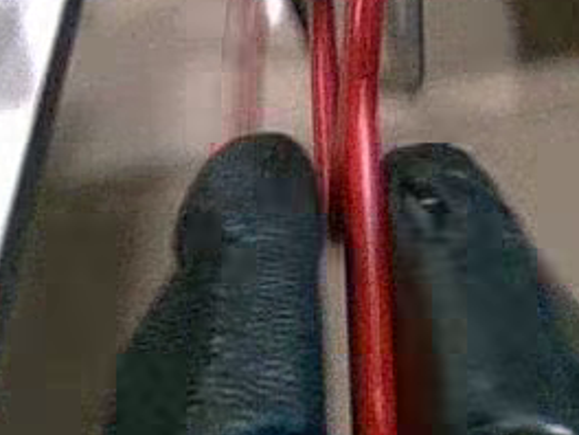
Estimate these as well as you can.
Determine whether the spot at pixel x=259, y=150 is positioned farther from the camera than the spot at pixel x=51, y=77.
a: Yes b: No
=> b: No
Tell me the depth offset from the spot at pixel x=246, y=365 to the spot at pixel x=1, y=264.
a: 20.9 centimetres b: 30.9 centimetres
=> b: 30.9 centimetres
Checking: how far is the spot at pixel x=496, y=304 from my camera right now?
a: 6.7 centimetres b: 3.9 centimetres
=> a: 6.7 centimetres
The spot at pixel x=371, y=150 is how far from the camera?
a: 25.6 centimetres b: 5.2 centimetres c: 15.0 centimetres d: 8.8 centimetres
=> d: 8.8 centimetres
